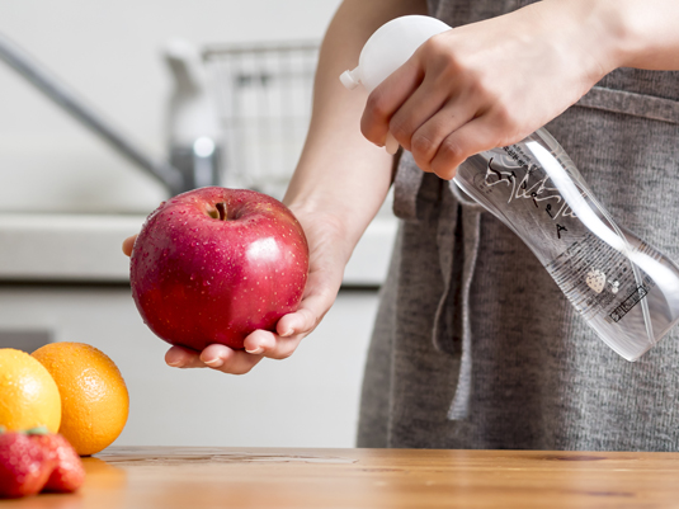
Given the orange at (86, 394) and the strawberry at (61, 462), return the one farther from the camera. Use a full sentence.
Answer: Comparing the strawberry at (61, 462) and the orange at (86, 394), the more distant object is the orange.
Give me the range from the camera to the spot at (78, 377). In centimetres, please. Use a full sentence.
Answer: Along the camera's viewing axis, the spot at (78, 377) is 60.1 centimetres out.
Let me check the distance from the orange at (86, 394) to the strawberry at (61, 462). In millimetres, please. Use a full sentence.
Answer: The 3D distance between the orange at (86, 394) and the strawberry at (61, 462) comes to 85 millimetres.
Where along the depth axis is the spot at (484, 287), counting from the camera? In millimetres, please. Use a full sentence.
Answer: From where the picture was taken, the spot at (484, 287) is about 820 millimetres away.
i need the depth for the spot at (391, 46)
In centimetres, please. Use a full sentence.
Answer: Measured from the camera, the spot at (391, 46) is 62.1 centimetres away.
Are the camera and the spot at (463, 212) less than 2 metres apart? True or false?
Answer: true
